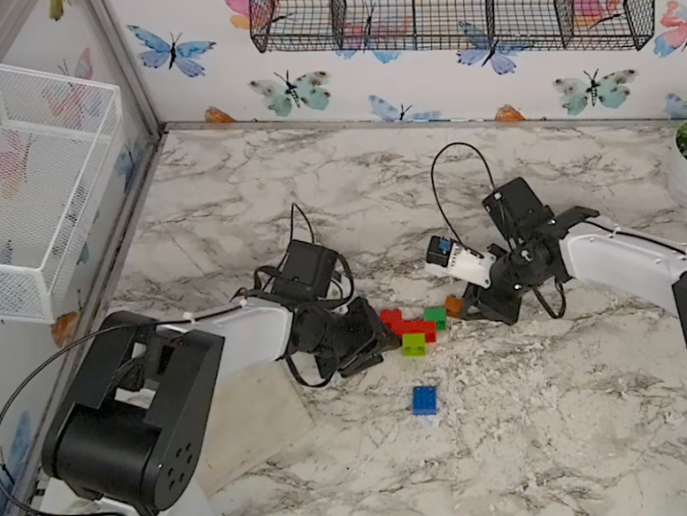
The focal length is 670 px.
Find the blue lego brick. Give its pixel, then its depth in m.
(426, 398), 0.890 m
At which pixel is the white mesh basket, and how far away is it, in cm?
(9, 193), 88.5 cm
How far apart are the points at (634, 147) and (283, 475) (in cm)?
79.5
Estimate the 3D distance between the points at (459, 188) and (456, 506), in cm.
50.6
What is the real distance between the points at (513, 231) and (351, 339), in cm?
24.6
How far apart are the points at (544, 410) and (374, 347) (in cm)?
24.8
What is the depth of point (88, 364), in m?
0.496
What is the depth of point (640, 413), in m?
0.896
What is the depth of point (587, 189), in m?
1.144
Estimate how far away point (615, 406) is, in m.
0.906
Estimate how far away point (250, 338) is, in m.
0.618
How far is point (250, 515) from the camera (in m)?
0.817
